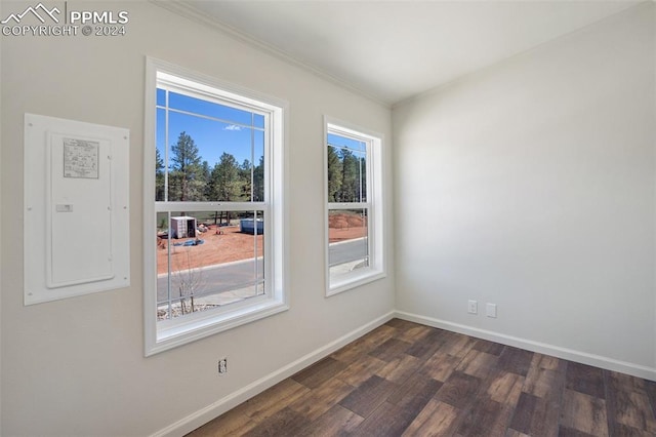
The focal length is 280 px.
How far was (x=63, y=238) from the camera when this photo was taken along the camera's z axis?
133 cm

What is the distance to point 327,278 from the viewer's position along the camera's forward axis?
8.63ft

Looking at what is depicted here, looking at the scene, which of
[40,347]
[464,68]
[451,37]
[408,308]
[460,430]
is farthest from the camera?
[408,308]

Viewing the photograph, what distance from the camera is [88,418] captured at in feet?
4.58

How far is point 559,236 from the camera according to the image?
246cm

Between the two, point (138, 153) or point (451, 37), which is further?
point (451, 37)

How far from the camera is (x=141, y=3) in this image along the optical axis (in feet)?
5.16

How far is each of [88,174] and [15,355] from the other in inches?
33.1

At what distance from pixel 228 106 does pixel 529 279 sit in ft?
9.77

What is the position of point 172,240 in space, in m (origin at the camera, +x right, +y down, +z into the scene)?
(-0.99, 0.14, 1.81)

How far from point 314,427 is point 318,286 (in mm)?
1048

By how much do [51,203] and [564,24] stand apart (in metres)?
3.55

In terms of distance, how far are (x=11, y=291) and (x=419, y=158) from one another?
11.0 ft

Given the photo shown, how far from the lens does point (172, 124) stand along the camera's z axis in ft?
5.96

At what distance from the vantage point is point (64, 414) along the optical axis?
133cm

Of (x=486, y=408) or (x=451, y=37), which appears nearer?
(x=486, y=408)

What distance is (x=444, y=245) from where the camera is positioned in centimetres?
313

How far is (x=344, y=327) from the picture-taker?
9.28 ft

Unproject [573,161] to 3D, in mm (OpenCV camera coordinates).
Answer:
(2055, -476, 2383)

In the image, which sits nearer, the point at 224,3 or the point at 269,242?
the point at 224,3

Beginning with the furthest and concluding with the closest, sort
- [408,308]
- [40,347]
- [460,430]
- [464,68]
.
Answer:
1. [408,308]
2. [464,68]
3. [460,430]
4. [40,347]

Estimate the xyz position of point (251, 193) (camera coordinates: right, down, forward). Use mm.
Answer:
(-601, -198, 2240)

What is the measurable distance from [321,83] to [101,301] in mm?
2304
